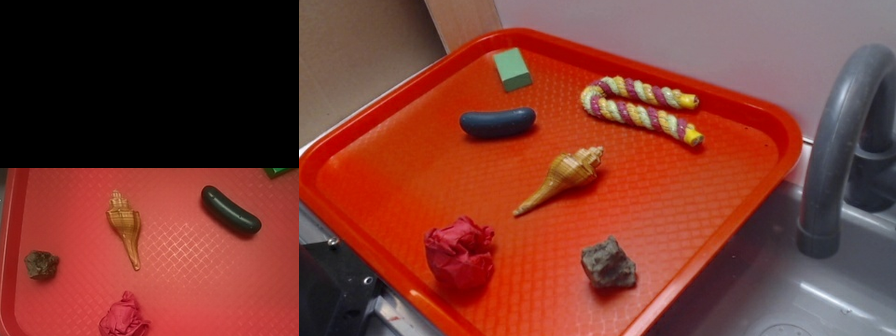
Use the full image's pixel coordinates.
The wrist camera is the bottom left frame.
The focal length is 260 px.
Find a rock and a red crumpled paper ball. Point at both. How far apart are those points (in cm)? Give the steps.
Rock: at (42, 264), depth ≈ 27.2 cm
Red crumpled paper ball: at (123, 319), depth ≈ 24.9 cm
Gap across the image ≈ 10.6 cm
Depth gap = 27.2 − 24.9 = 2.3 cm
Straight-line distance = √(gap across the image² + depth gap²) = √(10.6² + 2.3²) = 10.8 cm
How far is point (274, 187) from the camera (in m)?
0.298
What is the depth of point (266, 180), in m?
0.299
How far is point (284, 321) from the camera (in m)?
0.286
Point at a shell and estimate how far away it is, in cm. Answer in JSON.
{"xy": [125, 227], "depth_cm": 27.6}
